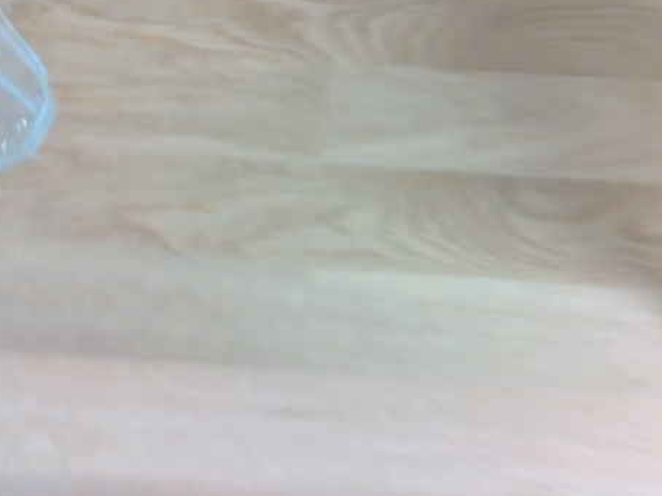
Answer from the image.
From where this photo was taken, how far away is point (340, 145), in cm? 41.4 cm
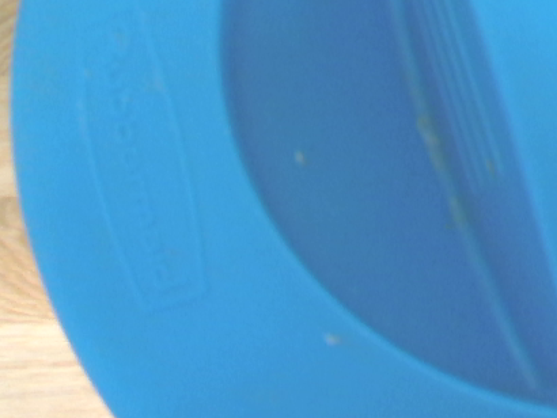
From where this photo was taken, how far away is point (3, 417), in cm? 32.6 cm
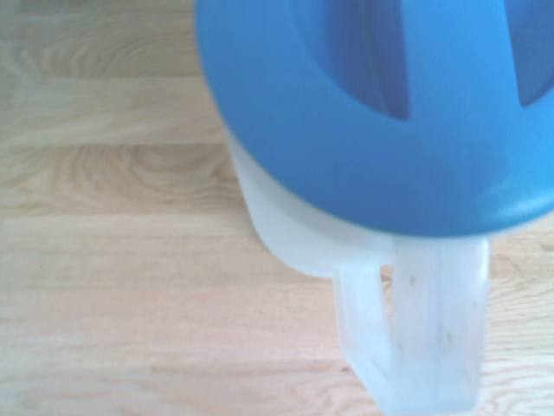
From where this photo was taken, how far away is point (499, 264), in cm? 37.0 cm
